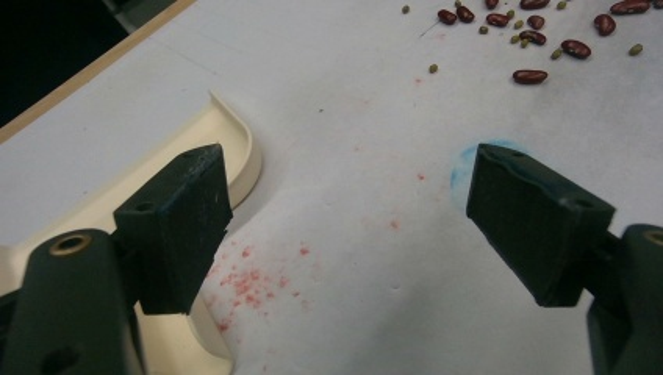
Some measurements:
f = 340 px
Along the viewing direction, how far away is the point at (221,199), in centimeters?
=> approx. 10.2 cm
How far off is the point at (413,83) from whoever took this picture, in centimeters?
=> approx. 21.0 cm
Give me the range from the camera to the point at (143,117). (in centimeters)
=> approx. 28.2 cm
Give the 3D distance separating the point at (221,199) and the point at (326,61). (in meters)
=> approx. 0.178 m
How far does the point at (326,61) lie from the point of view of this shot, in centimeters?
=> approx. 24.9 cm
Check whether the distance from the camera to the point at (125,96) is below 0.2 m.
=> no
